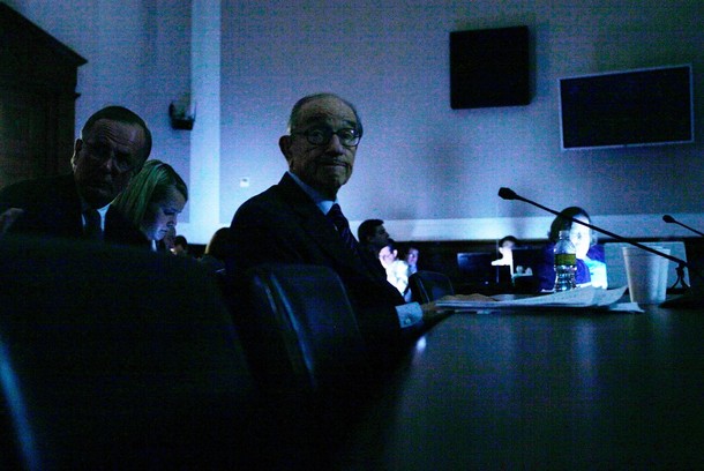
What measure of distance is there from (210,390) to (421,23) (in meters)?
5.79

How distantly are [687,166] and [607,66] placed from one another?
42.8 inches

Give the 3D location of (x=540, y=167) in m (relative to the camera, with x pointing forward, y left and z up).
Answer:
(5.50, -1.66, 0.60)

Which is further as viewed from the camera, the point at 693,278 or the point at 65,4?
the point at 65,4

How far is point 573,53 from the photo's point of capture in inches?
217

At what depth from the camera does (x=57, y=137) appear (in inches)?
199

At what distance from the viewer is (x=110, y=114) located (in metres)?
2.07

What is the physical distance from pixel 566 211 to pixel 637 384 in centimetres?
313

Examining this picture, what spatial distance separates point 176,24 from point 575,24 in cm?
385

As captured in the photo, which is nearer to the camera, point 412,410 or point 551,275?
point 412,410

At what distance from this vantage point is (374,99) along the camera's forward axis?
592cm

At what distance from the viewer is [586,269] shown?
295cm

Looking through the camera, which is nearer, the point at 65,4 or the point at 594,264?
the point at 594,264

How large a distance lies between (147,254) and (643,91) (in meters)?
5.41

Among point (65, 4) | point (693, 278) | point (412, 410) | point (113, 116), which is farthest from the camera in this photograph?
point (65, 4)

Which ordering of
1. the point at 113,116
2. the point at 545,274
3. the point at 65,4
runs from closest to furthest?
the point at 113,116, the point at 545,274, the point at 65,4

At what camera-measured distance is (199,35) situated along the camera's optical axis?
634cm

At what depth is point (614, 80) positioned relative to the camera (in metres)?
5.23

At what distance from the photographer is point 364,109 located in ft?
19.4

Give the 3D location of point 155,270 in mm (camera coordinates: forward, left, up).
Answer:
(564, 178, -32)

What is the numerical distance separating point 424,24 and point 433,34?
13 cm

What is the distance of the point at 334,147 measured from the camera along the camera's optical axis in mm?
2049

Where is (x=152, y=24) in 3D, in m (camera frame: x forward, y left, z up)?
(6.29, 2.01, 2.12)
